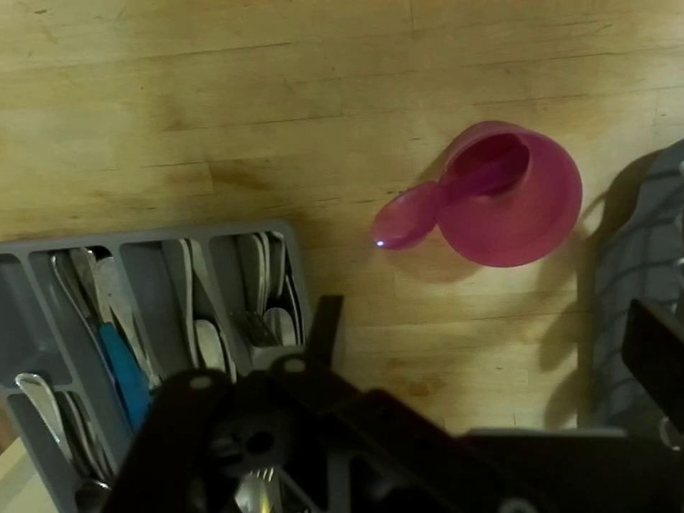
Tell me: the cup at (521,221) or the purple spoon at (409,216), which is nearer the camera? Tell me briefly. Closer: the purple spoon
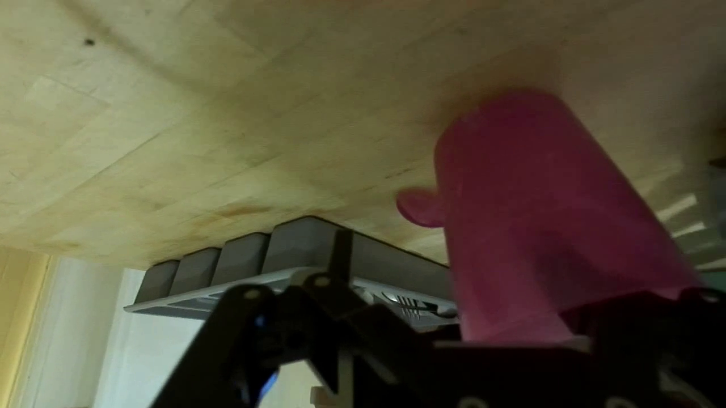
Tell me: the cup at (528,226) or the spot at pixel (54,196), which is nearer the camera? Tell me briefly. Closer: the cup at (528,226)
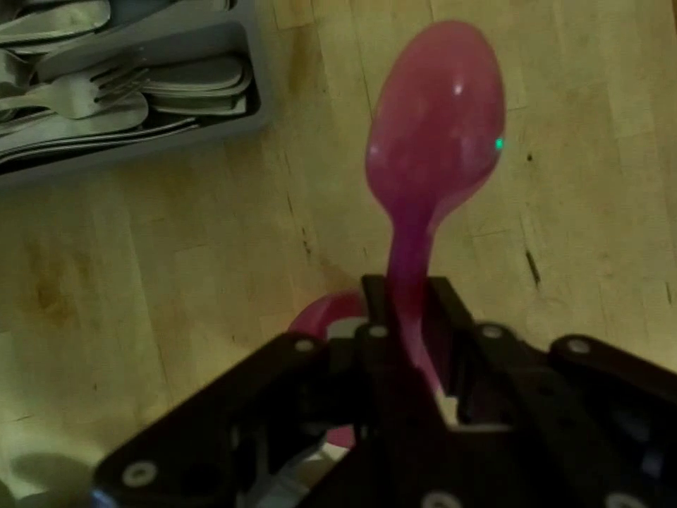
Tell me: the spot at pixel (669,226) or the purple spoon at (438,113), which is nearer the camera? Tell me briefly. Closer: the purple spoon at (438,113)
